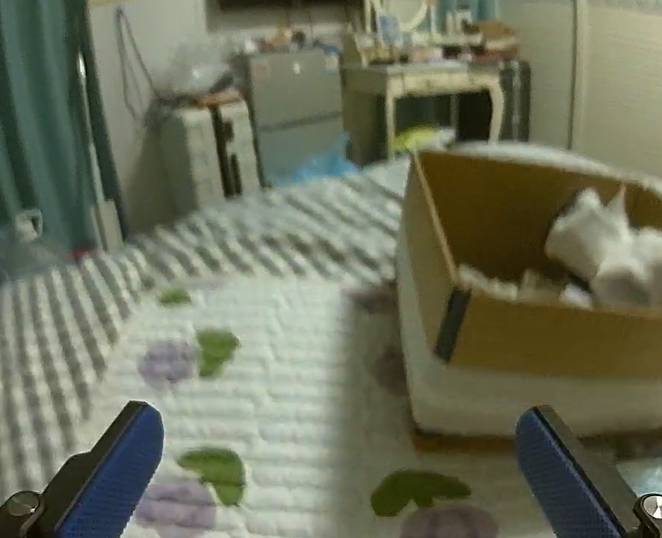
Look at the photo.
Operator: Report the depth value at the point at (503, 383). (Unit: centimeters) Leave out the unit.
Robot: 19.9
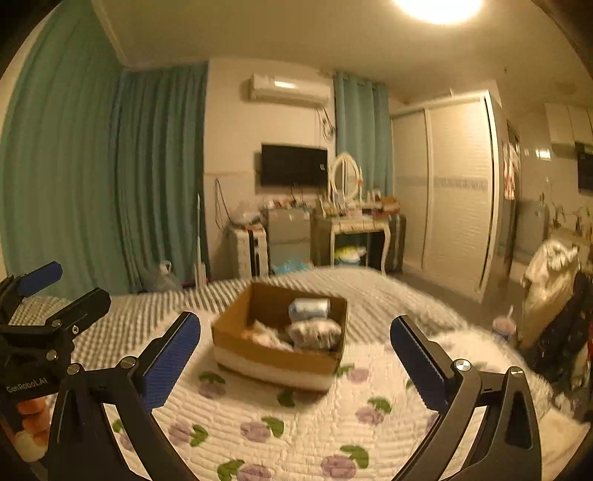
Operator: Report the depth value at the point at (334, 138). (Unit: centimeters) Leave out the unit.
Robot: 235.6
